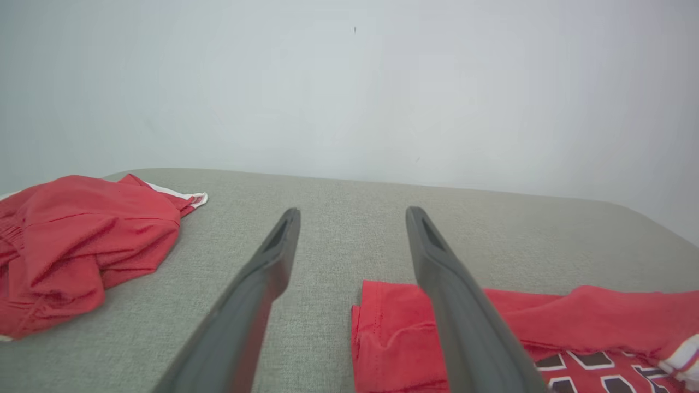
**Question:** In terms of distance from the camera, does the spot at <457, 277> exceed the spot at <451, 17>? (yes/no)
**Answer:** No

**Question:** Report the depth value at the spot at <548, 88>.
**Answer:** Roughly 56.9 cm from the viewpoint.

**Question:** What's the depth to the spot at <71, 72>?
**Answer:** 46.6 cm or so.

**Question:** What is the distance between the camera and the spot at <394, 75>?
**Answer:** Around 53.0 cm.

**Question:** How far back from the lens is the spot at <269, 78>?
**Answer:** Depth: 51.0 cm.

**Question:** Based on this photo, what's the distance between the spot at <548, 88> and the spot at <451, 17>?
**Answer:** My estimate is 27.8 cm.

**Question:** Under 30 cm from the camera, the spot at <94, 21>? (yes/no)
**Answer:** No

